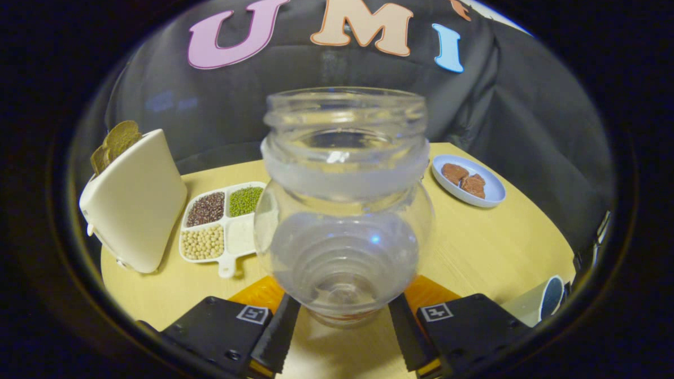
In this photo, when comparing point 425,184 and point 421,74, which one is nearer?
point 425,184

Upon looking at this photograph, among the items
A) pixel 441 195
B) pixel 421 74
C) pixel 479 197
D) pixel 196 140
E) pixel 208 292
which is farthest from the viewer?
pixel 421 74

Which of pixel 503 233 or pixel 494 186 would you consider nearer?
pixel 503 233

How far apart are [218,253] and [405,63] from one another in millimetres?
734

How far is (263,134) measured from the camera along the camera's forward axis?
48.6cm

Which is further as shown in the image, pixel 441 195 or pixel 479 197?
pixel 441 195

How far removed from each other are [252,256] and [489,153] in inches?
44.09

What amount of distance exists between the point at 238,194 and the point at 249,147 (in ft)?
1.032

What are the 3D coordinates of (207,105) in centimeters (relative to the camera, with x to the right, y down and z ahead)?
(-36.3, -26.6, 36.4)

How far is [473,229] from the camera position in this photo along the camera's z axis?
25.3 centimetres

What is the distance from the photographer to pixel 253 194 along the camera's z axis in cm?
24.7

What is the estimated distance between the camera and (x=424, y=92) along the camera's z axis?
0.539m

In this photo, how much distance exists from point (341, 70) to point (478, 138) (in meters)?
0.785

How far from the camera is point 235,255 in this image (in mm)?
177

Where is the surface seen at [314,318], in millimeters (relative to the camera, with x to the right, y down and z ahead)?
(-25, 146, 139)

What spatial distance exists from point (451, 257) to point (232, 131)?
0.598 meters

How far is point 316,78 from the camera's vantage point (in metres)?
0.428

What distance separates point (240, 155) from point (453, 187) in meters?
0.561

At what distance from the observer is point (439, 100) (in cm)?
57.0

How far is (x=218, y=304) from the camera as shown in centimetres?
6.3

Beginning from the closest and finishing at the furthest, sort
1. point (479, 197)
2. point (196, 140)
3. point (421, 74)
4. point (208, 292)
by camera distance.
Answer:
1. point (208, 292)
2. point (479, 197)
3. point (196, 140)
4. point (421, 74)

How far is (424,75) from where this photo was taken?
0.492 m

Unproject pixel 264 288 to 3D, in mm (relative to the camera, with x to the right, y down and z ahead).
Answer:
(-48, 72, 95)
